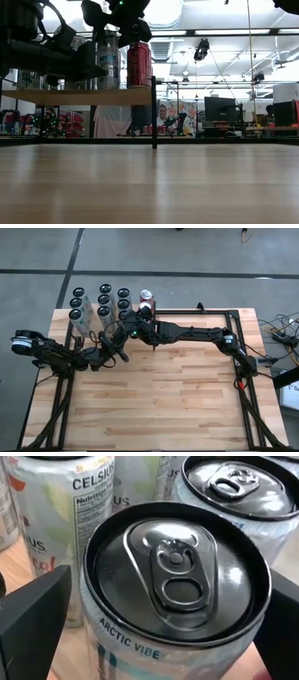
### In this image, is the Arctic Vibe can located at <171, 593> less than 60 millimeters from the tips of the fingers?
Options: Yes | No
Yes

